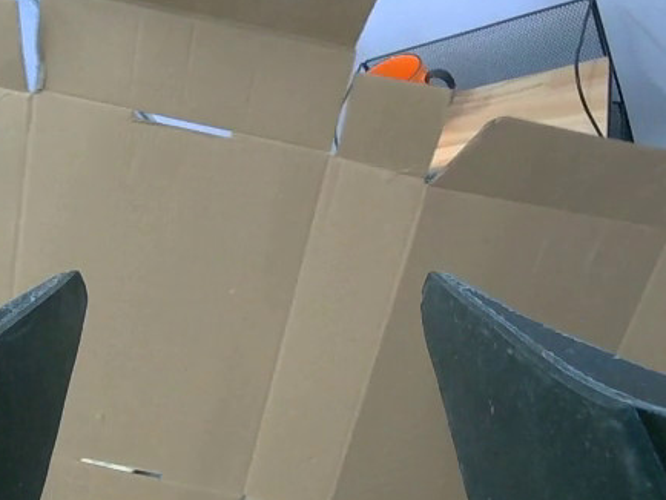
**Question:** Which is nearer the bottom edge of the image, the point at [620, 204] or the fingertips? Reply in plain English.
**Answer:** The fingertips are closer to the bottom edge than the point at [620, 204].

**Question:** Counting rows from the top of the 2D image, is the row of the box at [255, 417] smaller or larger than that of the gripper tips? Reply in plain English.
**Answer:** The row number is larger for the box at [255, 417].

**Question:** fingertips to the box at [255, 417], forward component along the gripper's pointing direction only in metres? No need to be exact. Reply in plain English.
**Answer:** 0.06m from the fingertips.

